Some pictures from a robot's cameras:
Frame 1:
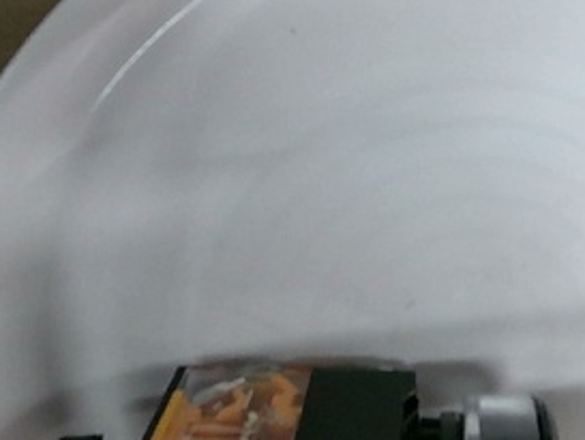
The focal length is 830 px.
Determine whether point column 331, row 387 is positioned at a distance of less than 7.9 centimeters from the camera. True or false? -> False
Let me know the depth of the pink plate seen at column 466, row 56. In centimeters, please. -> Close to 13.7 centimeters.
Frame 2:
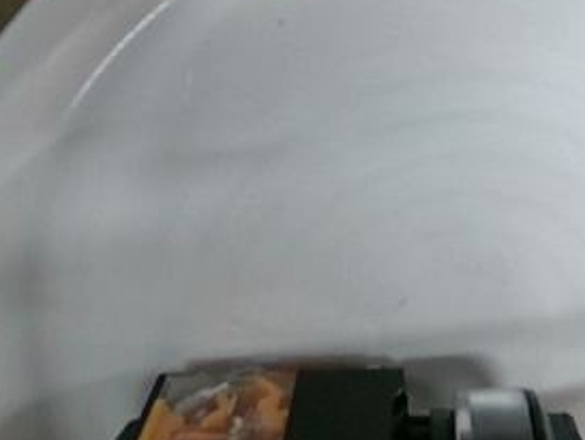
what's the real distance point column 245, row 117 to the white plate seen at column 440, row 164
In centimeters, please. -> I'd say 3.4 centimeters.
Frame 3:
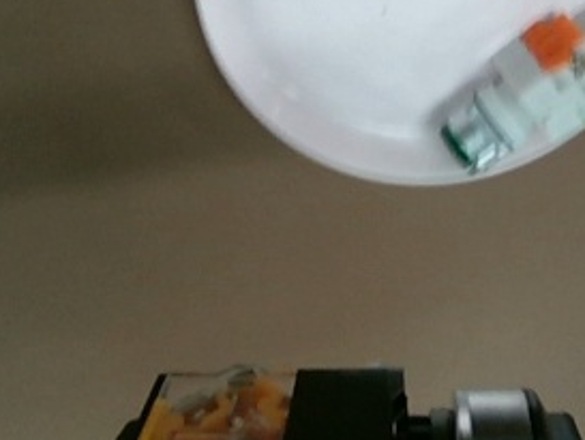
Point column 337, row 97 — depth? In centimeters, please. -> It's 33.0 centimeters away.
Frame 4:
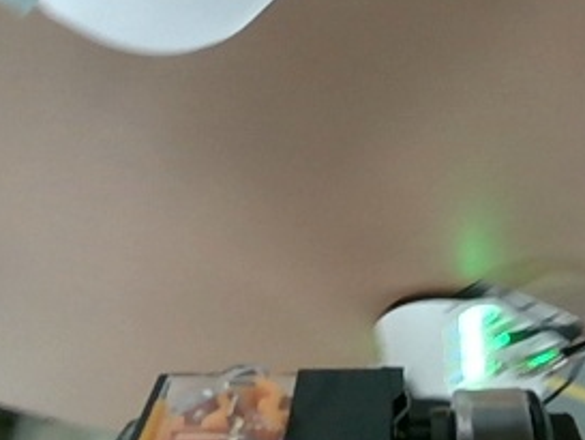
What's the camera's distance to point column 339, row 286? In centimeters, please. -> The camera is 93.2 centimeters from point column 339, row 286.
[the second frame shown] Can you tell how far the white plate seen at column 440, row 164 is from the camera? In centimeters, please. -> 14.1 centimeters from the camera.
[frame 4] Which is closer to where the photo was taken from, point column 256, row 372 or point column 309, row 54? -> Point column 256, row 372 sits closer.
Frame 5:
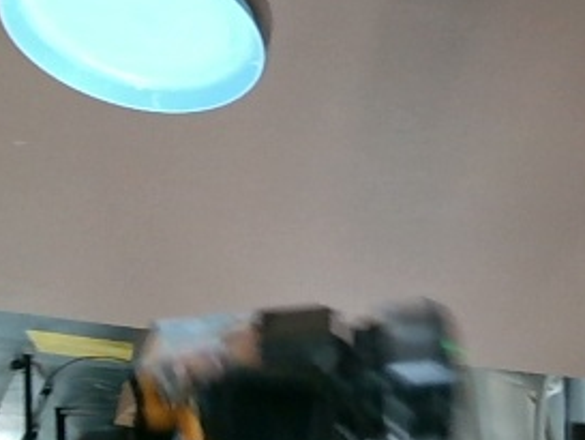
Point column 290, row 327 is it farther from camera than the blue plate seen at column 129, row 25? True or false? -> False
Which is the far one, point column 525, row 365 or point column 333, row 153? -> Farther: point column 525, row 365
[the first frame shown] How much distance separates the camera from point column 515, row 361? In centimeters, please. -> Somewhere near 15.7 centimeters.
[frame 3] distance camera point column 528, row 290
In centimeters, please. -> Around 40.3 centimeters.
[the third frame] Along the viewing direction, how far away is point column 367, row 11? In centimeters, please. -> That's 31.2 centimeters.
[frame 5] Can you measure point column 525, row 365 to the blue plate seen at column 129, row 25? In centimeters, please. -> Estimated: 82.3 centimeters.
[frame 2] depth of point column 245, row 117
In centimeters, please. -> 13.8 centimeters, roughly.
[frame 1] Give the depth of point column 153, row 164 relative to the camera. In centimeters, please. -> 14.5 centimeters.
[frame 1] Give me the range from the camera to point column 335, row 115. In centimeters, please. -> Looks like 14.2 centimeters.
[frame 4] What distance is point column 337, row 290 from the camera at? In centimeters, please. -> Maybe 94.2 centimeters.
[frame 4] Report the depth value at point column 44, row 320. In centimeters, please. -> Depth: 108.5 centimeters.
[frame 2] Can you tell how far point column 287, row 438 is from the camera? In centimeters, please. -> Looks like 13.0 centimeters.
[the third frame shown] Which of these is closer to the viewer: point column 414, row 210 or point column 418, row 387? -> Point column 414, row 210 is closer to the camera.
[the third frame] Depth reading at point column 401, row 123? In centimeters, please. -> Looks like 33.9 centimeters.
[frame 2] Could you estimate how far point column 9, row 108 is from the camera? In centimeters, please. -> Roughly 12.9 centimeters.
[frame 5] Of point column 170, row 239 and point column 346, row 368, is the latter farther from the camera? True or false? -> False
